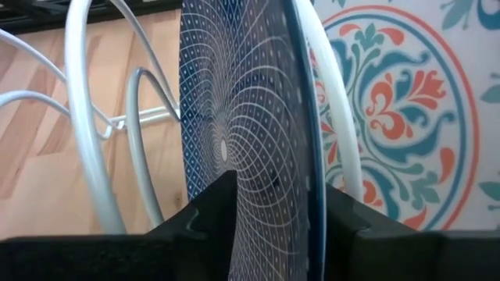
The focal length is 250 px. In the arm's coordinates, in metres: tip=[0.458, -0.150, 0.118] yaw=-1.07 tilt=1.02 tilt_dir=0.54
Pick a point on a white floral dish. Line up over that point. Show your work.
White floral dish: at (398, 101)
Where the gripper would land: (272, 181)
Gap right in the picture ≈ 0.056 m
Gap up in the picture ≈ 0.027 m
Picture right, in the arm's axes = (cos(yaw), sin(yaw)) = (cos(-1.07), sin(-1.07)) = (0.480, -0.877)
Picture up, in the arm's axes = (-sin(yaw), cos(yaw)) = (0.877, 0.480)
Move = gap right × picture right + gap up × picture up = 0.056 × (0.480, -0.877) + 0.027 × (0.877, 0.480) = (0.051, -0.036) m
New position = tip + move = (0.458, -0.150) + (0.051, -0.036) = (0.509, -0.186) m
Distance to move = √(0.051² + (-0.036)²) = 0.062 m
Lined up already (within 0.02 m)? 0.062 ≥ 0.02, so no
